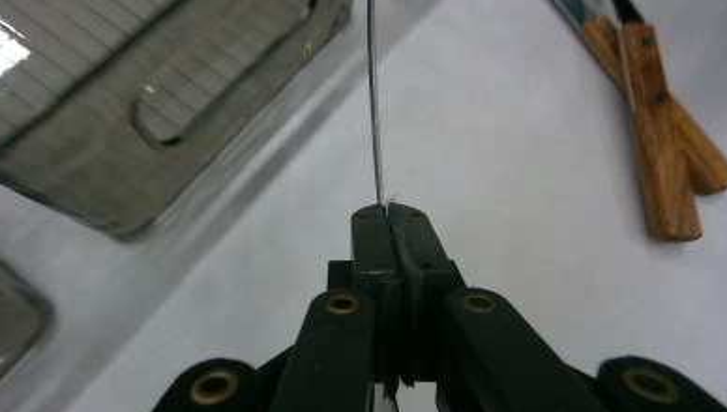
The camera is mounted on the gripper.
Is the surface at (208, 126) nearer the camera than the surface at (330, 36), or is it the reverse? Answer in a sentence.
The nearer one is the surface at (208, 126).
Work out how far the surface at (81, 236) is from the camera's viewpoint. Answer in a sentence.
It's about 15.5 centimeters away.
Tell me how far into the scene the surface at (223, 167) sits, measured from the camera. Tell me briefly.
Somewhere near 16.9 centimeters.
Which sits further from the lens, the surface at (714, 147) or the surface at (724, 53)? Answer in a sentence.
The surface at (724, 53) lies farther out.
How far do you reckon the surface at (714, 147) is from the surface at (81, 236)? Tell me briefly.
Somewhere around 26.7 centimeters.
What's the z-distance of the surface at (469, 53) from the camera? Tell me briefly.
Somewhere near 20.0 centimeters.
